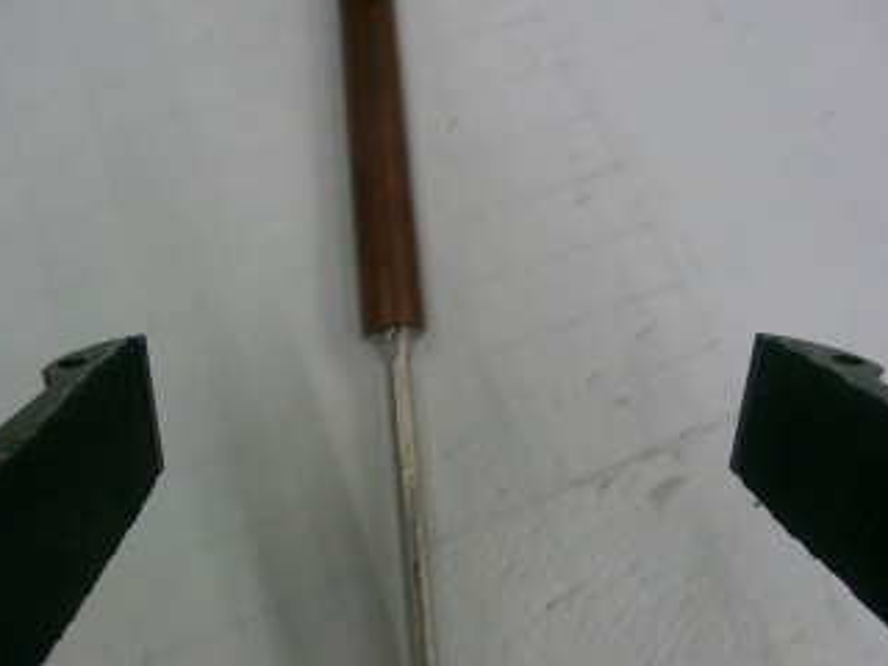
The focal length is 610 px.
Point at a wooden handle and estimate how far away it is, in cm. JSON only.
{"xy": [381, 190], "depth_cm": 16.5}
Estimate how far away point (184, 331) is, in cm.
16.2
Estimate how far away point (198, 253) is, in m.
0.17
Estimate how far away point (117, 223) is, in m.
0.17
